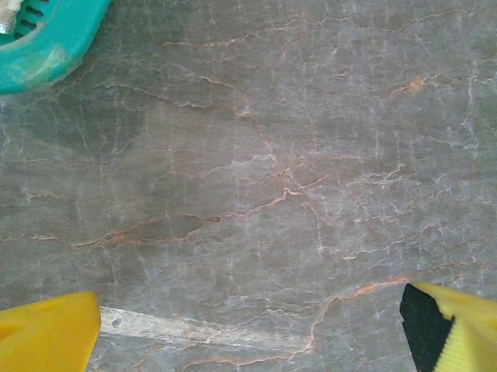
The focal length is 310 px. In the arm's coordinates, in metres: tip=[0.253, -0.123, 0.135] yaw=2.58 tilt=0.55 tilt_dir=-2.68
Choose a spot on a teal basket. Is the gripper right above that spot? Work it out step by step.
Teal basket: pixel (46, 39)
Spot straight below the gripper: (195, 239)
Gap right in the picture ≈ -0.086 m
Gap up in the picture ≈ 0.121 m
Picture right, in the arm's axes = (cos(yaw), sin(yaw)) = (cos(2.58), sin(2.58)) = (-0.846, 0.533)
Picture up, in the arm's axes = (-sin(yaw), cos(yaw)) = (-0.533, -0.846)
Move = gap right × picture right + gap up × picture up = -0.086 × (-0.846, 0.533) + 0.121 × (-0.533, -0.846) = (0.008, -0.148) m
Goal = tip + move = (0.253, -0.123) + (0.008, -0.148) = (0.261, -0.271) m
Distance to move = √(0.008² + (-0.148)²) = 0.148 m
Lined up (within 0.02 m)? 0.148 ≥ 0.02, so no
